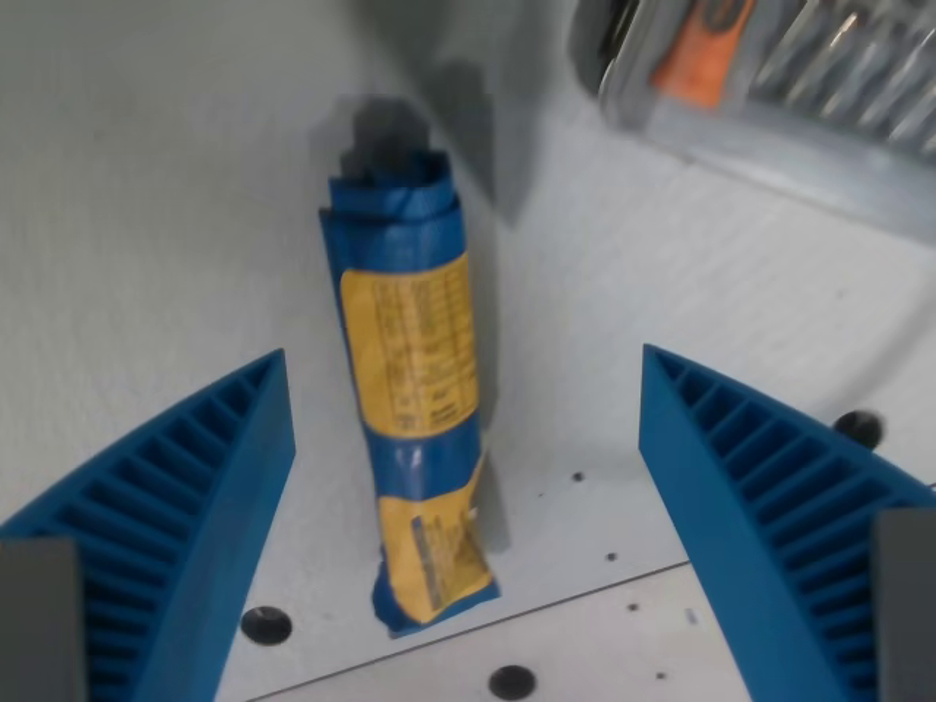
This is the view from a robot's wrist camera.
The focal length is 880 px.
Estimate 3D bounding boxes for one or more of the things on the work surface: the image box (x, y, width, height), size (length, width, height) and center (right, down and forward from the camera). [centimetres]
- blue rolled wrapper: [320, 152, 179, 483]; [14.3, 3.7, 3.4]; [-1.5, 1.6, 25.7] cm

